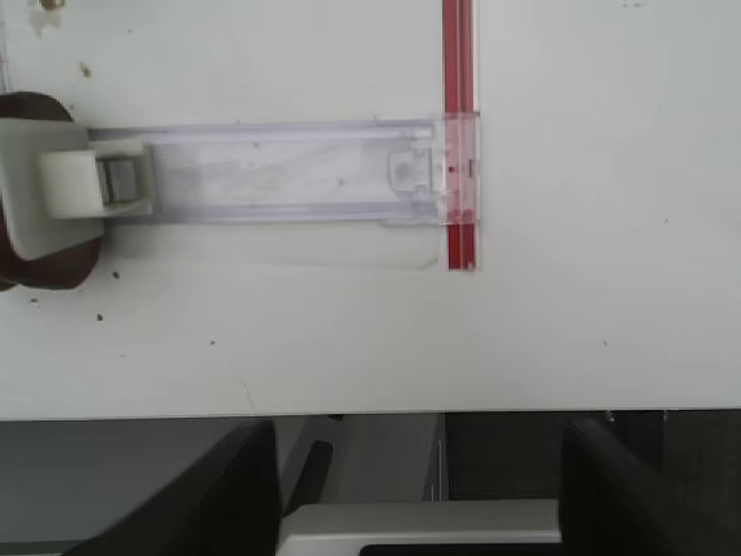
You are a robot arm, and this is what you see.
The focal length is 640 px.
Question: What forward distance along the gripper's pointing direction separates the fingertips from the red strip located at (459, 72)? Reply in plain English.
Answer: Moving straight along its axis, the tool tip reaches the level of the red strip located at (459, 72) after 0.134 m.

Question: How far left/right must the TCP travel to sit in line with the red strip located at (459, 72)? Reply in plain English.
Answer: The lateral shift required before the jaws line up with the red strip located at (459, 72) is 0.014 m right.

